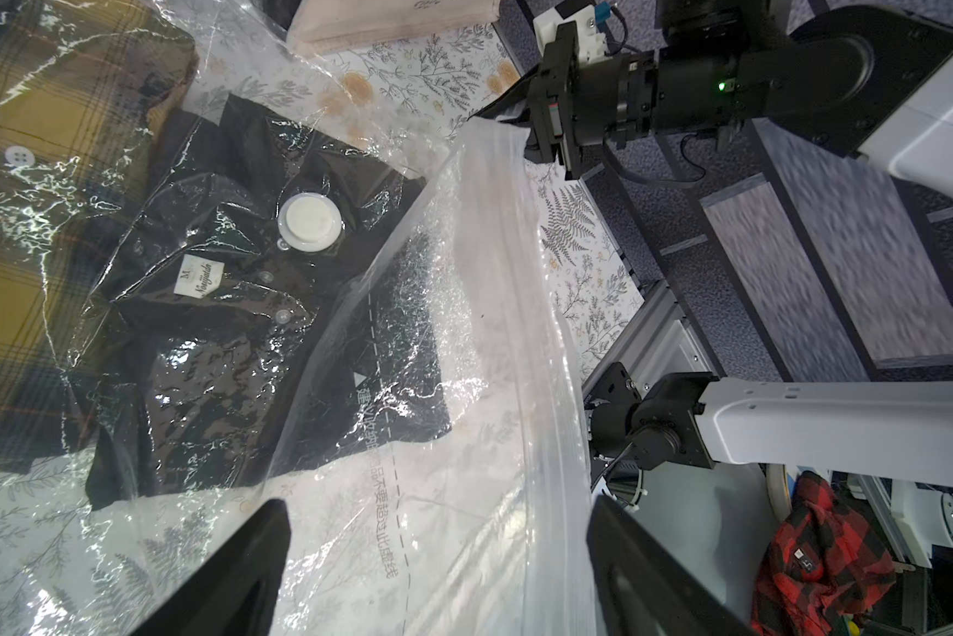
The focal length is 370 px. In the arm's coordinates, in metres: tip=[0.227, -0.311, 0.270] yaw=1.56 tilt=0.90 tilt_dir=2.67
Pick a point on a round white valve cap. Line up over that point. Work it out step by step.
Round white valve cap: pixel (308, 217)
Spot straight below the gripper: (283, 456)
Gap right in the picture ≈ -0.004 m
Gap up in the picture ≈ 0.192 m
Picture right, in the arm's axes = (cos(yaw), sin(yaw)) = (cos(1.56), sin(1.56)) = (0.011, 1.000)
Picture up, in the arm's axes = (-sin(yaw), cos(yaw)) = (-1.000, 0.011)
Move = gap right × picture right + gap up × picture up = -0.004 × (0.011, 1.000) + 0.192 × (-1.000, 0.011) = (-0.192, -0.002) m
Goal = tip + move = (0.227, -0.311) + (-0.192, -0.002) = (0.035, -0.313) m
Distance to move = √((-0.192)² + (-0.002)²) = 0.192 m
Lined up to begin with (within 0.02 m)? 0.192 ≥ 0.02, so no
